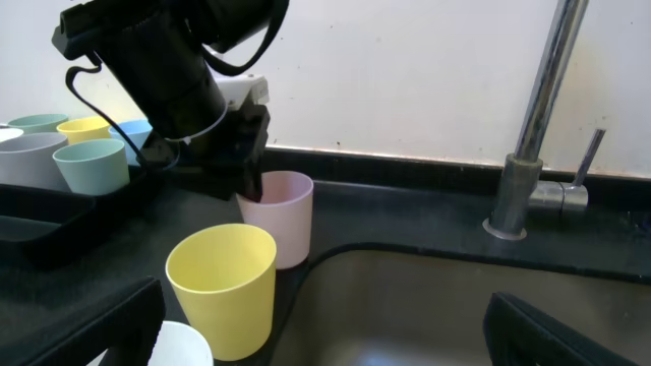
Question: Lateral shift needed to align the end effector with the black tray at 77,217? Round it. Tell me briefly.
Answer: It comes to 27 cm left.

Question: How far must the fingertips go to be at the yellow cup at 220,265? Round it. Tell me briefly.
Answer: The fingertips are 20 cm from the yellow cup at 220,265.

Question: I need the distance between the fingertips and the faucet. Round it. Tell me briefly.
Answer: 35 cm away.

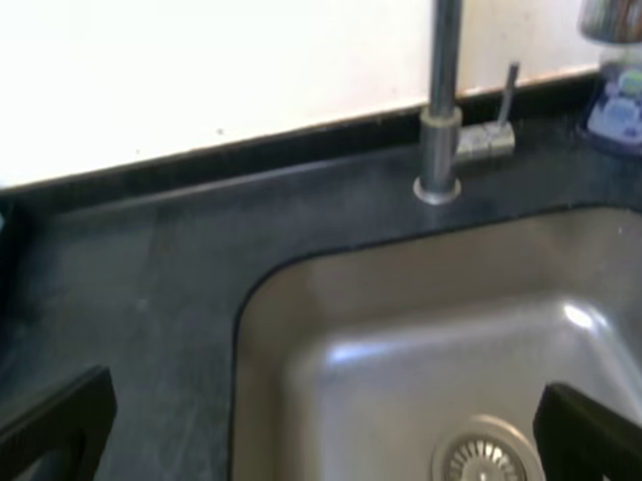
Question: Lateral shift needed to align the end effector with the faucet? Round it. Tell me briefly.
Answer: It comes to 11 cm right.

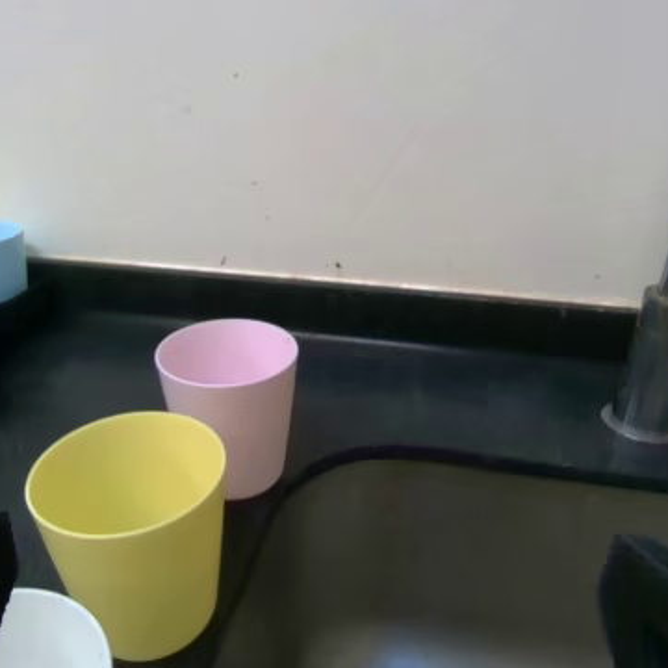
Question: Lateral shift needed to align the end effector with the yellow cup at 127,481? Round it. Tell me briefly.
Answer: It comes to 8 cm left.

